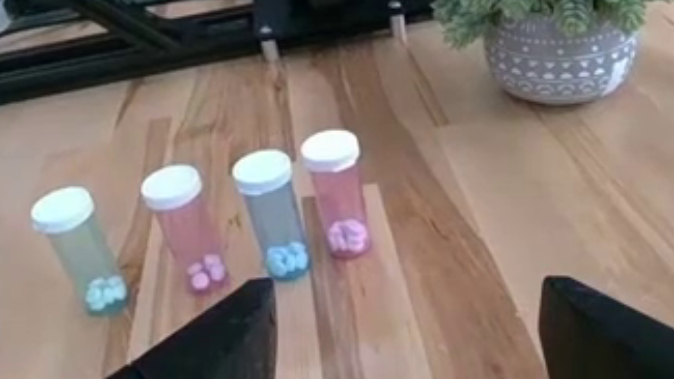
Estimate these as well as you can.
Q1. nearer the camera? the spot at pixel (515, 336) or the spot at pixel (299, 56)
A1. spot at pixel (515, 336)

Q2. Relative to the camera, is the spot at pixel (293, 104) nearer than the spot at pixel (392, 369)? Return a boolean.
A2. false

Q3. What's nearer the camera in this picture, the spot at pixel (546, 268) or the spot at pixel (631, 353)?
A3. spot at pixel (631, 353)

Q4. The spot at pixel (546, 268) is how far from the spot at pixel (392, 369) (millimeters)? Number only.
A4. 88

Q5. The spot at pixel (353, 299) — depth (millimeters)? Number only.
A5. 312

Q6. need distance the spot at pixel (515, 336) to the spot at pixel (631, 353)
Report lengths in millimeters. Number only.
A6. 211

